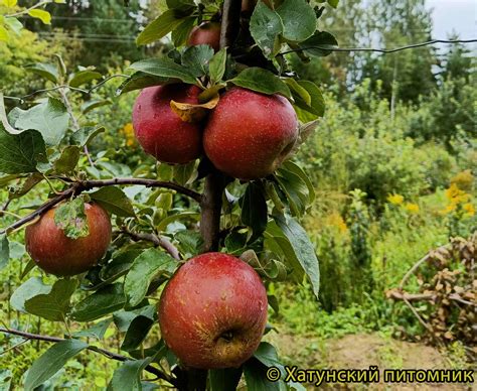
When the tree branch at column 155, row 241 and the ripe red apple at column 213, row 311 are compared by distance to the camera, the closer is the ripe red apple.
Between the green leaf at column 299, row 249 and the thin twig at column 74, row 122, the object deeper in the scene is the thin twig.
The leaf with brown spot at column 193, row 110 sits fifty-six centimetres from the camera.
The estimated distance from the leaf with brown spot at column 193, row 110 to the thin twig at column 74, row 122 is twenty-four centimetres.
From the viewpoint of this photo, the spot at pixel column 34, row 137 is fifty-six centimetres away.
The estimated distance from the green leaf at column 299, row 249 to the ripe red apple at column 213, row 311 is eleven centimetres.
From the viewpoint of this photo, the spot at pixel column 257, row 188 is sixty-two centimetres away.
